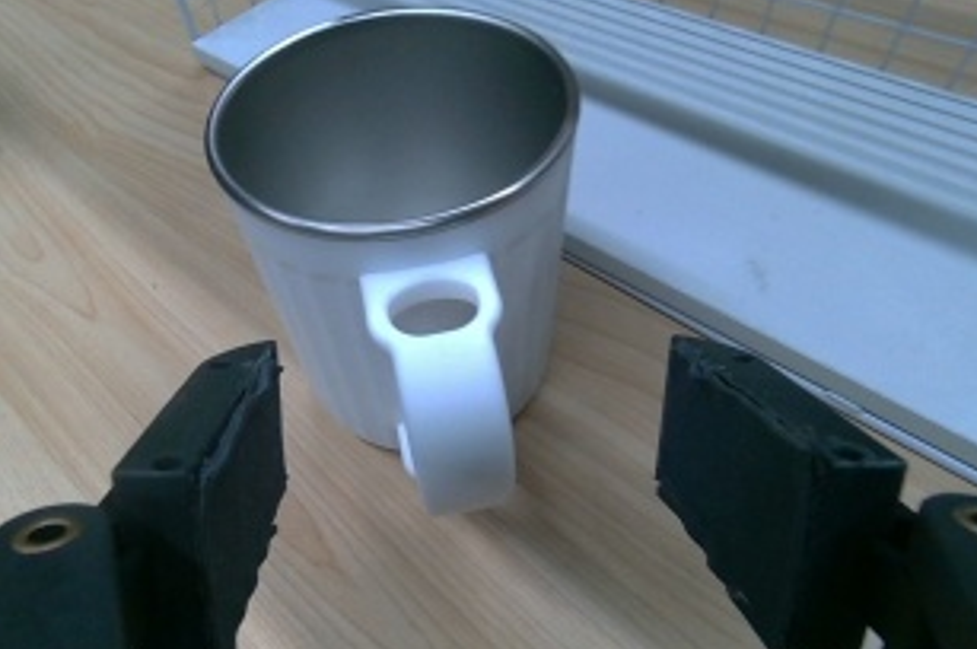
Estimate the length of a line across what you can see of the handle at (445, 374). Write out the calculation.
Real size ≈ 4.9 cm
Edges: (424, 265), (471, 505)
Apparent size = √((471 − 424)² + (505 − 265)²) = 245 px
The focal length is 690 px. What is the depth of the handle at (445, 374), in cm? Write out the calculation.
Distance from the camera = focal length × real size ÷ apparent size = 690 × 4.9 ÷ 245 = 13.8 cm
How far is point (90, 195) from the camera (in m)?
0.31
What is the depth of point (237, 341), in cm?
25.4
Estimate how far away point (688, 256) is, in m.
0.24
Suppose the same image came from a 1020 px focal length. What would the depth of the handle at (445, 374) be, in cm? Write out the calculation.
Distance from the camera = focal length × real size ÷ apparent size = 1020 × 4.9 ÷ 245 = 20.4 cm
